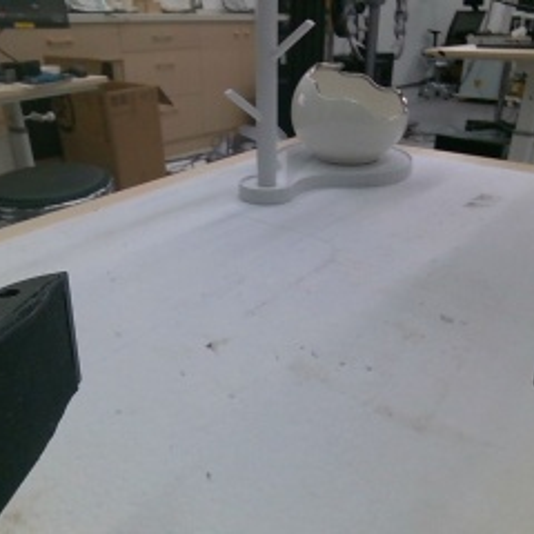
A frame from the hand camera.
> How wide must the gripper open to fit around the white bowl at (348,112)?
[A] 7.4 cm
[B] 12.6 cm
[B] 12.6 cm
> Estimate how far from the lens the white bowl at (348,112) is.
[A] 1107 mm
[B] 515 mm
[B] 515 mm
